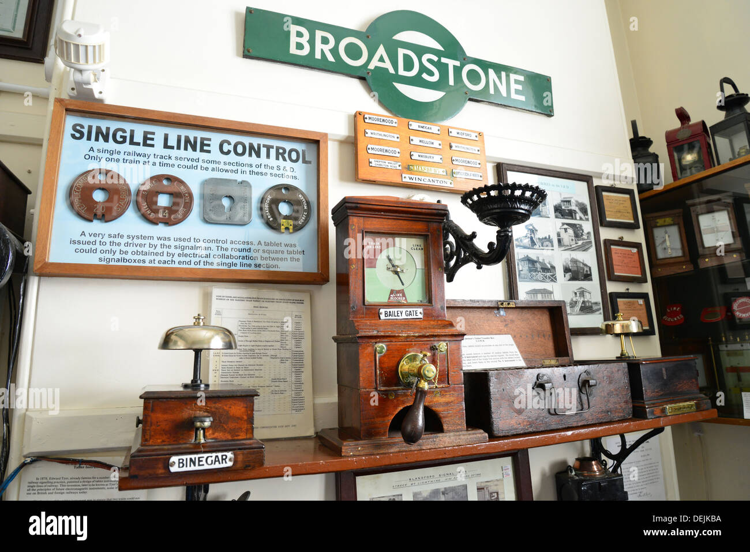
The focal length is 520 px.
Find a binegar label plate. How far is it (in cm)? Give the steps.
Pixel: (201, 461)
Edges: (169, 464), (233, 458)
Size in pixels = sqrt((233 - 169)^2 + (464 - 458)^2) = 64 px
Physical size ≈ 8.7 cm
Distance = focal length * physical size / size in pixels = 520 * 8.7 / 64 = 70.7 cm
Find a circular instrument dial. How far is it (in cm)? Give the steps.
Pixel: (394, 269)
Edges: (382, 235), (405, 302)
Size in pixels = sqrt((405 - 382)^2 + (302 - 235)^2) = 71 px
Physical size ≈ 12.3 cm
Distance = focal length * physical size / size in pixels = 520 * 12.3 / 71 = 90.1 cm
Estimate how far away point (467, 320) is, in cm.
109.1
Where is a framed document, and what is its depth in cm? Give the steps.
Pixel: (182, 198)
Edges: (42, 187), (326, 209)
Size in pixels = sqrt((326 - 42)^2 + (209 - 187)^2) = 285 px
Physical size ≈ 53.4 cm
Distance = focal length * physical size / size in pixels = 520 * 53.4 / 285 = 97.4 cm
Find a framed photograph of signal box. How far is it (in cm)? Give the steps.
Pixel: (559, 247)
Edges: (540, 169), (580, 333)
Size in pixels = sqrt((580 - 540)^2 + (333 - 169)^2) = 169 px
Physical size ≈ 42.4 cm
Distance = focal length * physical size / size in pixels = 520 * 42.4 / 169 = 130.5 cm
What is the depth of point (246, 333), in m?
0.981
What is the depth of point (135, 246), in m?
0.941
